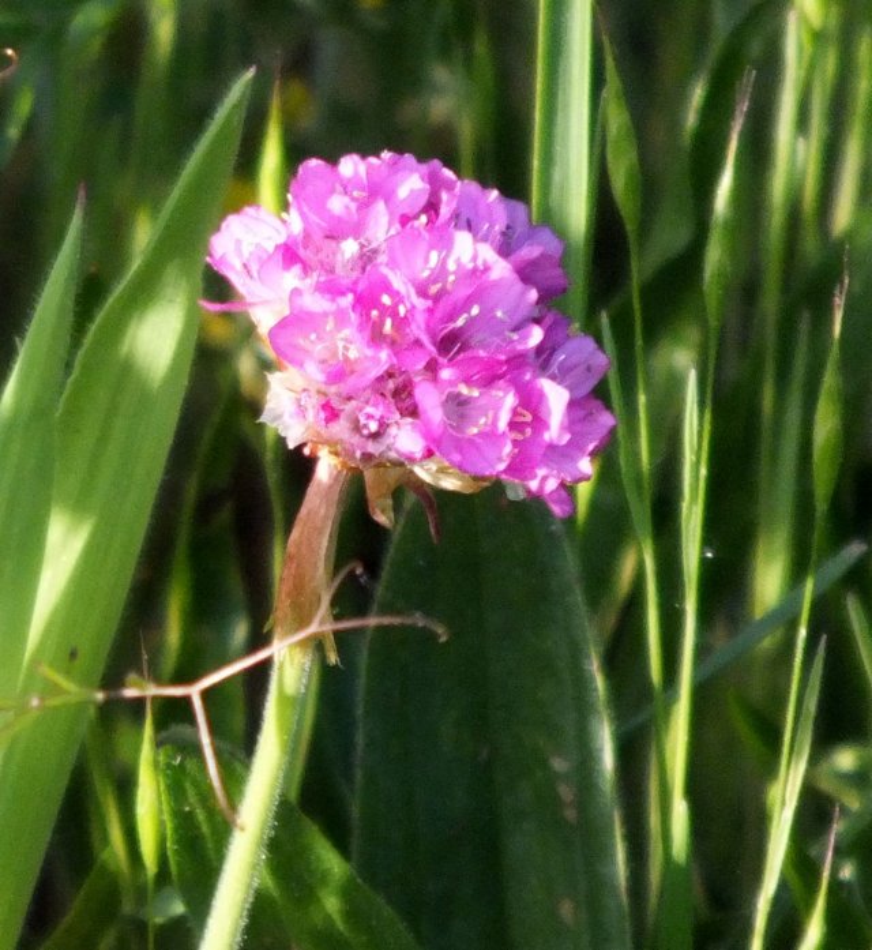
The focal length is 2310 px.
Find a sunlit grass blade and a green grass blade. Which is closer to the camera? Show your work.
Sunlit grass blade: pixel (692, 528), depth ≈ 12.5 cm
Green grass blade: pixel (774, 626), depth ≈ 14.6 cm
Compare the depths: 12.5 < 14.6
Closer to the camera: sunlit grass blade
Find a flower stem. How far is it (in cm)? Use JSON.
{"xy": [278, 702], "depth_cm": 12.1}
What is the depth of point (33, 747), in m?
0.130
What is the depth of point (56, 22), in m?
0.165
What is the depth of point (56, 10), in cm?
16.6
